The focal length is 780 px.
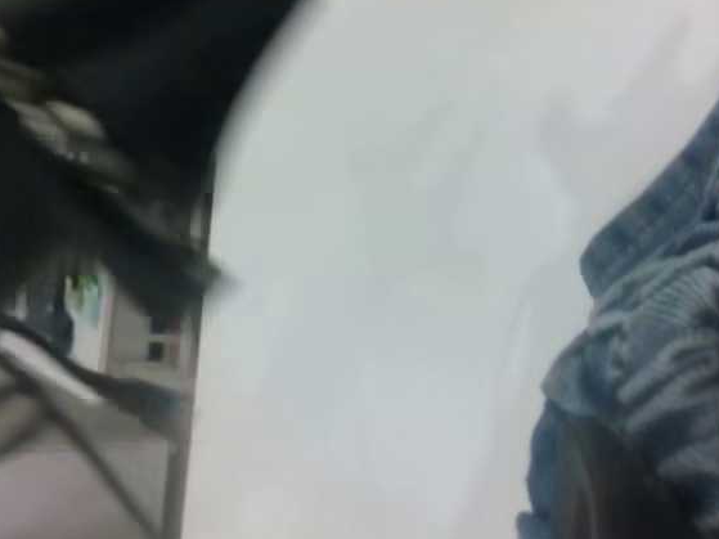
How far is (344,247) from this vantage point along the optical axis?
588 millimetres

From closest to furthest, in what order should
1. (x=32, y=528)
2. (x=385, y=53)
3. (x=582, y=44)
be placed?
1. (x=582, y=44)
2. (x=385, y=53)
3. (x=32, y=528)

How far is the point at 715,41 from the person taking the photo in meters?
0.345

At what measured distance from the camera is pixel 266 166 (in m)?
0.710

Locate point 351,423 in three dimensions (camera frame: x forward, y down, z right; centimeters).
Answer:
(56.2, 11.1, -0.6)

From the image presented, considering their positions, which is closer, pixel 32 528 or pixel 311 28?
pixel 311 28

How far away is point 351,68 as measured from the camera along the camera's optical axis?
59.8 cm

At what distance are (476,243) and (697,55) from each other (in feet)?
0.519

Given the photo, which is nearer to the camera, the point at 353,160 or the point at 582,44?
the point at 582,44

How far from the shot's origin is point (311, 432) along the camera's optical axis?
0.608 meters

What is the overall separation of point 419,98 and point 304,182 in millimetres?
159

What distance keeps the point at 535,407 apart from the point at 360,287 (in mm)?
183

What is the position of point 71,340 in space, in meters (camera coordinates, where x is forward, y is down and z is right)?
(1.734, 0.157, -0.641)

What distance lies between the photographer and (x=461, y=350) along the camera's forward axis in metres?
0.468

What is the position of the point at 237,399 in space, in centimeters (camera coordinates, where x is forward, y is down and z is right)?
(72.5, 12.1, -11.3)

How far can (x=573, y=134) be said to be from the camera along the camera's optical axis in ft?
1.341

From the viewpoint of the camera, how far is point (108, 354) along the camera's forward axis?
159.1 centimetres

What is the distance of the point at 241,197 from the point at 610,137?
0.432 metres

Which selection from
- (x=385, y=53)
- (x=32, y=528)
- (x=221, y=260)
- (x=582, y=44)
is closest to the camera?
(x=582, y=44)

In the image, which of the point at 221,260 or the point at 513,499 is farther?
the point at 221,260

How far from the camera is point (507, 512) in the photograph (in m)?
0.430

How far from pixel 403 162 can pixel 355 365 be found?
0.149m

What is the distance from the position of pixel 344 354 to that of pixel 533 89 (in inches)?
9.48
